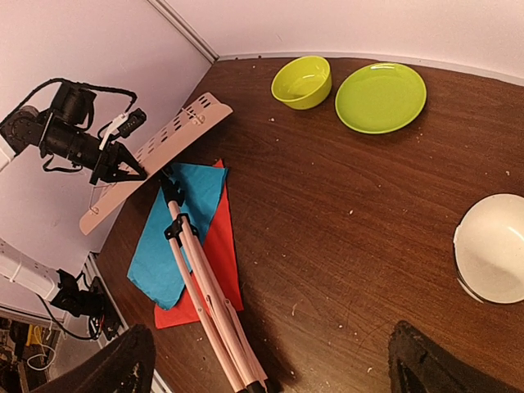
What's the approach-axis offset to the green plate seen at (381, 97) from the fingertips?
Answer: 14.6 inches
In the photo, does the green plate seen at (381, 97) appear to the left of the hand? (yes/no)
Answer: no
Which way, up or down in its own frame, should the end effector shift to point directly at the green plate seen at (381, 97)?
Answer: up
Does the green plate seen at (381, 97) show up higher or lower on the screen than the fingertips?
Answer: higher
